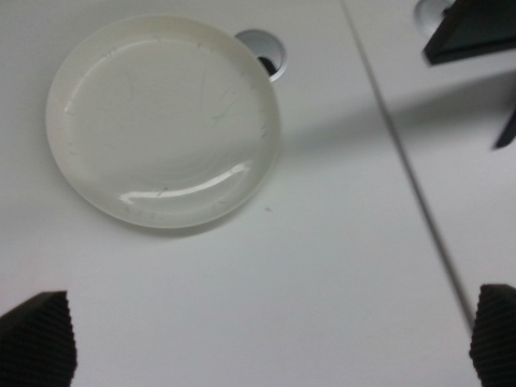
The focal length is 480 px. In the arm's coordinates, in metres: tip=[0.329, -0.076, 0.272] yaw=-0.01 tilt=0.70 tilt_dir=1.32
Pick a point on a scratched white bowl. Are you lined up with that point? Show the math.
Scratched white bowl: pixel (165, 127)
Where the gripper would land, going straight down: (196, 349)
Offset right in the image ≈ -0.034 m
Offset up in the image ≈ 0.179 m
Image right, in the arm's axes = (cos(yaw), sin(yaw)) = (cos(-0.01), sin(-0.01)) = (1.000, -0.010)
Image up, in the arm's axes = (-sin(yaw), cos(yaw)) = (0.010, 1.000)
Move = offset right · image right + offset up · image up = -0.034 · (1.000, -0.010) + 0.179 · (0.010, 1.000) = (-0.032, 0.179) m
New position = tip + move = (0.329, -0.076) + (-0.032, 0.179) = (0.297, 0.103) m
Length of the move = √((-0.032)² + 0.179²) = 0.182 m
Lined up (within 0.02 m)? 0.182 ≥ 0.02, so no
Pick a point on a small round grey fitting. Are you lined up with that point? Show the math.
Small round grey fitting: pixel (262, 43)
Where the gripper would land, going straight down: (196, 349)
Offset right in the image ≈ 0.050 m
Offset up in the image ≈ 0.273 m
Image right, in the arm's axes = (cos(yaw), sin(yaw)) = (cos(-0.01), sin(-0.01)) = (1.000, -0.010)
Image up, in the arm's axes = (-sin(yaw), cos(yaw)) = (0.010, 1.000)
Move = offset right · image right + offset up · image up = 0.050 · (1.000, -0.010) + 0.273 · (0.010, 1.000) = (0.053, 0.273) m
New position = tip + move = (0.329, -0.076) + (0.053, 0.273) = (0.382, 0.197) m
Length of the move = √(0.053² + 0.273²) = 0.278 m
Lined up (within 0.02 m)? 0.278 ≥ 0.02, so no
